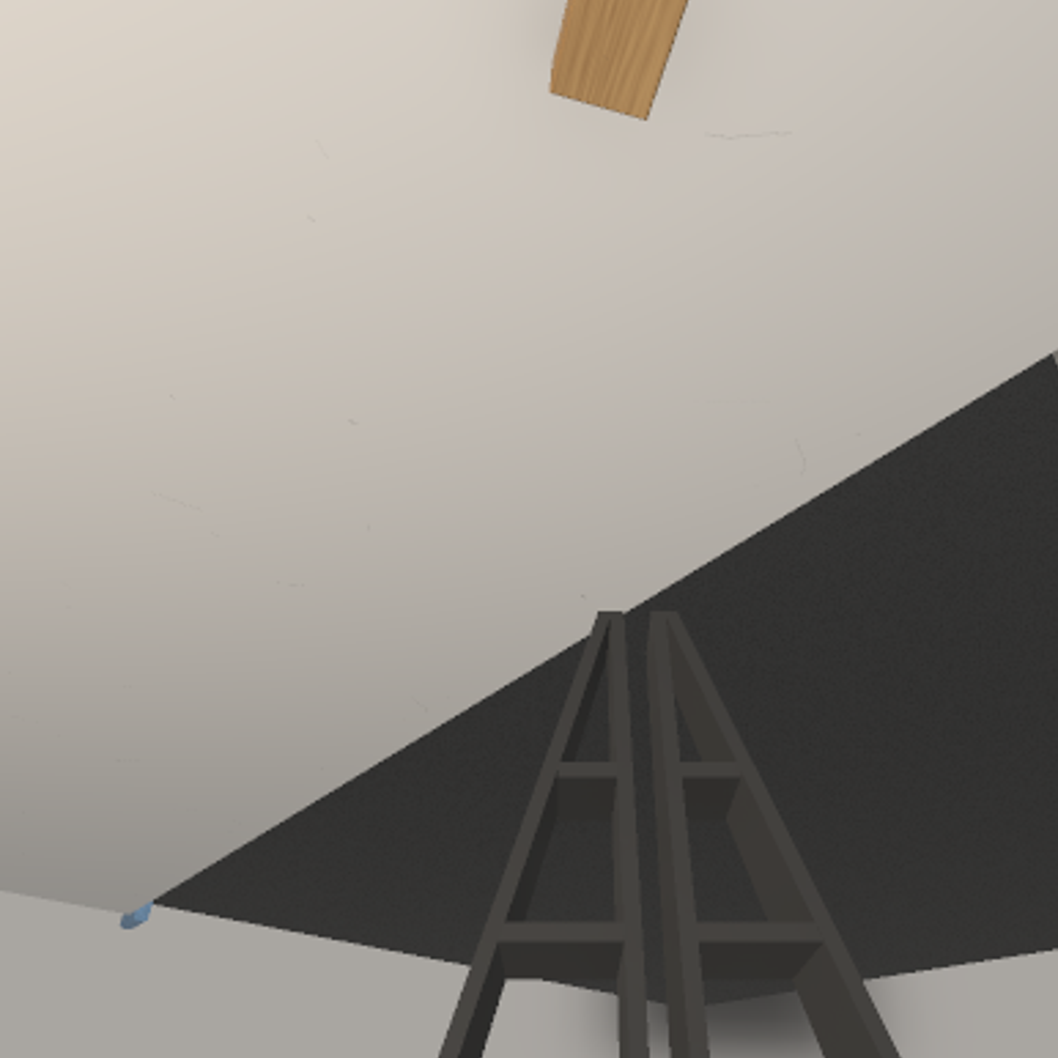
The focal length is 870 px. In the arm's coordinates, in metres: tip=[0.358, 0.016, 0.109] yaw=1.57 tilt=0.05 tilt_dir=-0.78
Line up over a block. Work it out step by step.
Block: pixel (620, 17)
Where the gripper would land: (627, 29)
Gap right in the picture ≈ -0.002 m
Gap up in the picture ≈ 0.003 m
Picture right, in the arm's axes = (cos(yaw), sin(yaw)) = (cos(1.57), sin(1.57)) = (0.001, 1.000)
Picture up, in the arm's axes = (-sin(yaw), cos(yaw)) = (-1.000, 0.001)
Move = gap right · picture right + gap up · picture up = -0.002 · (0.001, 1.000) + 0.003 · (-1.000, 0.001) = (-0.003, -0.002) m
Target = tip + move = (0.358, 0.016) + (-0.003, -0.002) = (0.355, 0.014) m
Length of the move = √((-0.003)² + (-0.002)²) = 0.004 m
Lined up to begin with (within 0.02 m)? 0.004 < 0.02, so yes
